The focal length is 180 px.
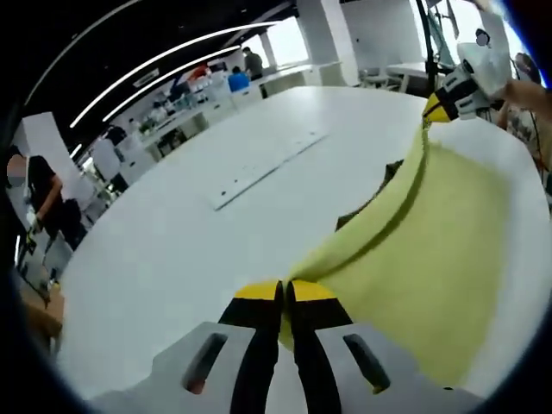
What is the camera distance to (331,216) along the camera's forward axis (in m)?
0.213

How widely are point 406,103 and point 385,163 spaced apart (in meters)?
0.382

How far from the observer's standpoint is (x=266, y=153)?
375 millimetres

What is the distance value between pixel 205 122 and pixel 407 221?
7.278 ft

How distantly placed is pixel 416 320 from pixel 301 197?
20.3 cm

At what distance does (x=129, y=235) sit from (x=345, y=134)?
55.1cm

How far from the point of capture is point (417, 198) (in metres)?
0.181

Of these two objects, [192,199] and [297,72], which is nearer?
[192,199]

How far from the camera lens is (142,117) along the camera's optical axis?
3.963 meters

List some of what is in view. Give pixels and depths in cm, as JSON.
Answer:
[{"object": "long flat white strip", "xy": [268, 159], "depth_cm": 35.0}, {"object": "white table", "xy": [172, 250], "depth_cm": 24.7}, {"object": "yellow-green garment", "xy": [423, 250], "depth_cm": 13.8}]

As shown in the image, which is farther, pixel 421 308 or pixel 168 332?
pixel 168 332

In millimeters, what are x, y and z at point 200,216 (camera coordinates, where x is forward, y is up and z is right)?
(286, -21, -140)

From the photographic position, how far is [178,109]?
4.247 metres

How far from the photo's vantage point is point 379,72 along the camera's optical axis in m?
2.189

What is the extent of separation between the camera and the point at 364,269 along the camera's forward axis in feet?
0.489

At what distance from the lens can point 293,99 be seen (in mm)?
673

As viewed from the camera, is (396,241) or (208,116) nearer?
(396,241)

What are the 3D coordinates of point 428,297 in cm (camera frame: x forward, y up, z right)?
(10.7, -8.1, 12.6)
